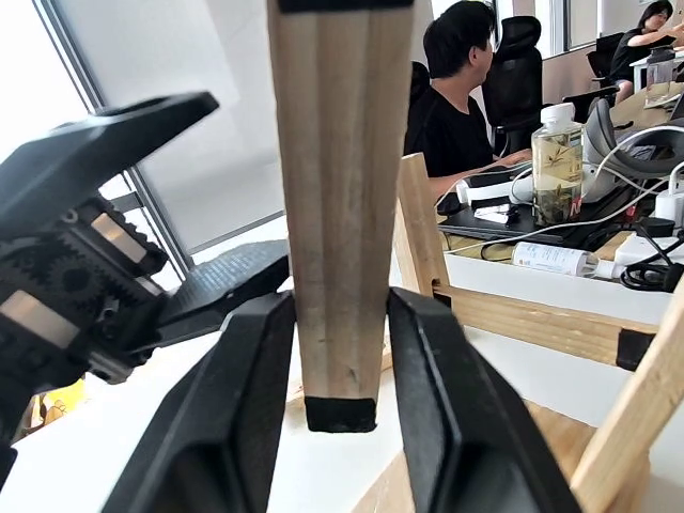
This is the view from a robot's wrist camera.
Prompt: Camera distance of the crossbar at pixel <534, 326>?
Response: 195 millimetres

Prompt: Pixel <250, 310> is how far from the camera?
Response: 78 millimetres

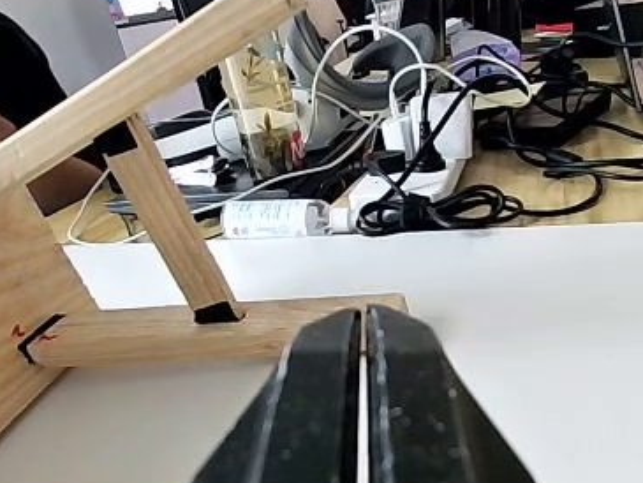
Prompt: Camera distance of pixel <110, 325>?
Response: 331 millimetres

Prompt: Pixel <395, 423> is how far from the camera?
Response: 61 millimetres

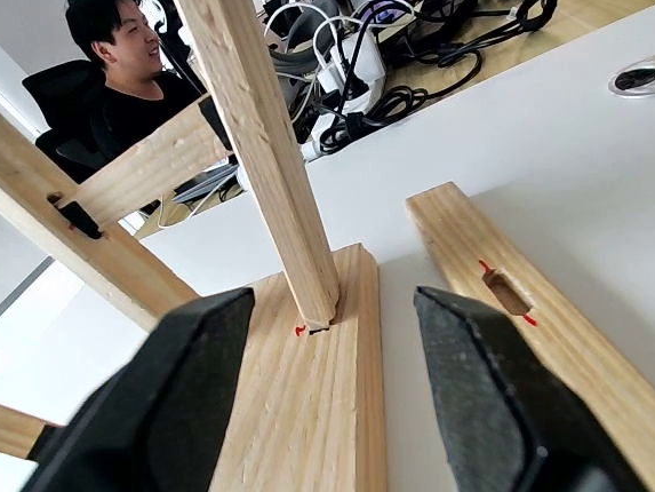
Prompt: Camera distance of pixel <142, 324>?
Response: 209 millimetres

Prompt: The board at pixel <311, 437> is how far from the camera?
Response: 141 millimetres

